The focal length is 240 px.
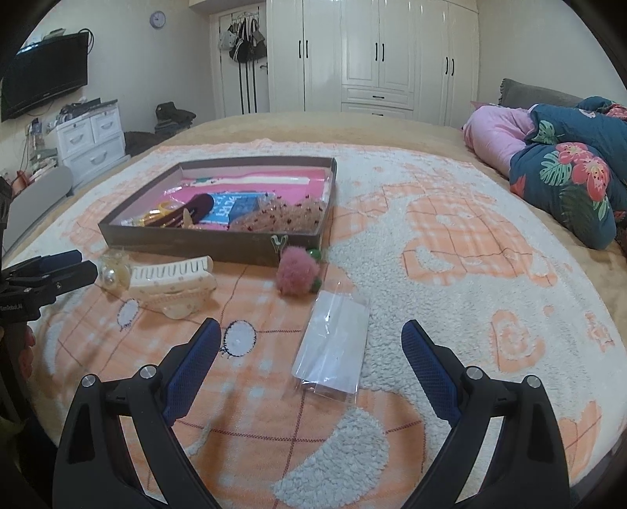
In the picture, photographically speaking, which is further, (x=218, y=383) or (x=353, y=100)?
(x=353, y=100)

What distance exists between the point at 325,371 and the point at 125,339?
0.525 feet

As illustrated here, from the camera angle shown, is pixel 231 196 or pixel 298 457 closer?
pixel 298 457

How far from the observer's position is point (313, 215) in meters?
0.214

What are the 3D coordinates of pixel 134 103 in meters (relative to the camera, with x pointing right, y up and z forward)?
(-1.615, 1.411, 1.400)

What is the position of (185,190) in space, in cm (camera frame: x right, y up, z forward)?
(-21.9, 11.7, 36.9)

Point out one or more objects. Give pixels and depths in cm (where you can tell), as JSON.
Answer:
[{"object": "shallow brown box", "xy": [188, 239], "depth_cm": 21.5}, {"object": "clear plastic bag", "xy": [333, 345]}, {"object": "blanket", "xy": [451, 274], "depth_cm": 20.2}, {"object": "TV", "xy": [43, 74]}, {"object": "pink pompom clip", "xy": [296, 272], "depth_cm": 18.1}]

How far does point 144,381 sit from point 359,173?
0.409 m

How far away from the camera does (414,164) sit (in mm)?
477

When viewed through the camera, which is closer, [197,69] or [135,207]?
[135,207]

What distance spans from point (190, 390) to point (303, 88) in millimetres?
2782

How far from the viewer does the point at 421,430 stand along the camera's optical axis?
99mm

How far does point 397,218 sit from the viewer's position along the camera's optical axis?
281mm

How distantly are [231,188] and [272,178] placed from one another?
7.1 cm

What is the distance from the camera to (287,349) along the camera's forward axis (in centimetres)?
15.2

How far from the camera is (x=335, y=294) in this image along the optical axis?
17.2 centimetres

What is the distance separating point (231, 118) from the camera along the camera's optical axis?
132.4 centimetres

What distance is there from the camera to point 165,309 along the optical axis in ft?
0.564
